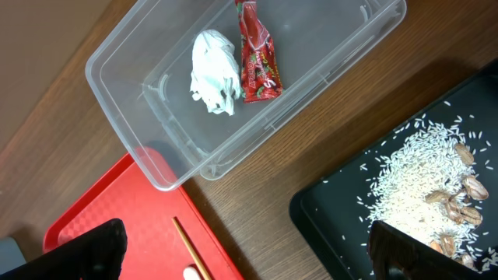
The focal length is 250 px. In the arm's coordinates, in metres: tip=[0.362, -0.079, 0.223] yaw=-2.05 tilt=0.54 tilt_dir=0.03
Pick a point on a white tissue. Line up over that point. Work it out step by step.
White tissue: pixel (214, 74)
Going straight down, the gripper lands at: (299, 173)
Error right in the image: about -0.103 m
Error up in the image: about 0.125 m
Image right, in the arm's axes = (cos(yaw), sin(yaw)) = (cos(-2.05), sin(-2.05)) = (-0.461, -0.887)
Image up, in the arm's axes = (-sin(yaw), cos(yaw)) = (0.887, -0.461)
Move = error right * image right + error up * image up = -0.103 * (-0.461, -0.887) + 0.125 * (0.887, -0.461) = (0.158, 0.034) m
Target = tip + move = (0.362, -0.079) + (0.158, 0.034) = (0.520, -0.045) m
Distance to move = sqrt(0.158^2 + 0.034^2) = 0.162 m
Lined up to begin with (within 0.02 m)? 0.162 >= 0.02, so no
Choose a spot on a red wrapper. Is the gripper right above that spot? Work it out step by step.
Red wrapper: pixel (257, 57)
Going straight down, the gripper lands at: (299, 173)
Error right in the image: about -0.049 m
Error up in the image: about 0.142 m
Image right, in the arm's axes = (cos(yaw), sin(yaw)) = (cos(-2.05), sin(-2.05)) = (-0.461, -0.887)
Image up, in the arm's axes = (-sin(yaw), cos(yaw)) = (0.887, -0.461)
Move = error right * image right + error up * image up = -0.049 * (-0.461, -0.887) + 0.142 * (0.887, -0.461) = (0.149, -0.022) m
Target = tip + move = (0.362, -0.079) + (0.149, -0.022) = (0.511, -0.101) m
Distance to move = sqrt(0.149^2 + (-0.022)^2) = 0.151 m
Lined up (within 0.02 m)? 0.151 >= 0.02, so no
